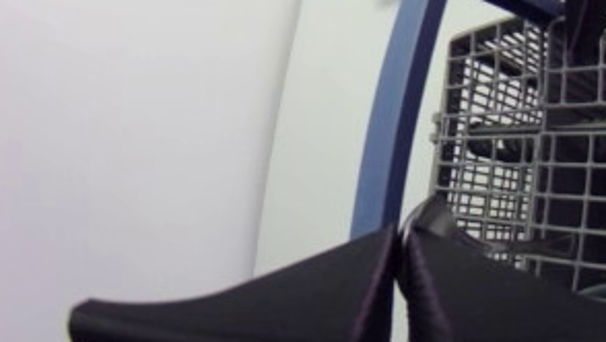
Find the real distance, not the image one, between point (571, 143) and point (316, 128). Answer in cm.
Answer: about 46.2 cm
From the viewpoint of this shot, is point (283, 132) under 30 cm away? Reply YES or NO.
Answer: NO
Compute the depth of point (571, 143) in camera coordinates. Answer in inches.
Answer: about 7.4 in
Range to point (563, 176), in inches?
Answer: about 7.5 in
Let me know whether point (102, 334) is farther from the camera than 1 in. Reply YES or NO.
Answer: YES
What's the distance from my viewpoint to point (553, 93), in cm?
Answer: about 19.5 cm
